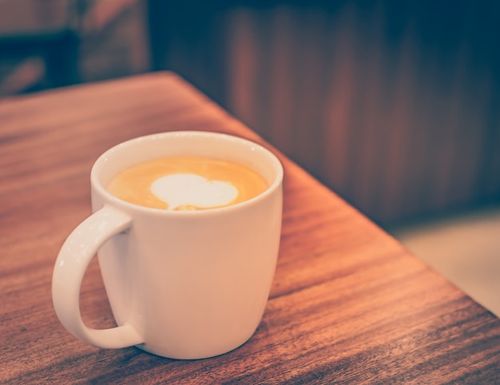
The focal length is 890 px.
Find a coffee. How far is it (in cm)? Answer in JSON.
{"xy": [187, 184], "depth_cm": 43.9}
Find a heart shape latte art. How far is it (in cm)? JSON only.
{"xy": [192, 191], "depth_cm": 43.2}
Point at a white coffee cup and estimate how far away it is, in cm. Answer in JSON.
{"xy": [175, 256], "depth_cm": 38.6}
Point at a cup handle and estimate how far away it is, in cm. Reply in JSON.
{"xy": [76, 272], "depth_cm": 37.4}
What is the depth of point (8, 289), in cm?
46.9
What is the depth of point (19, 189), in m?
0.578
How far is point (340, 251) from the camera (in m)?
0.506
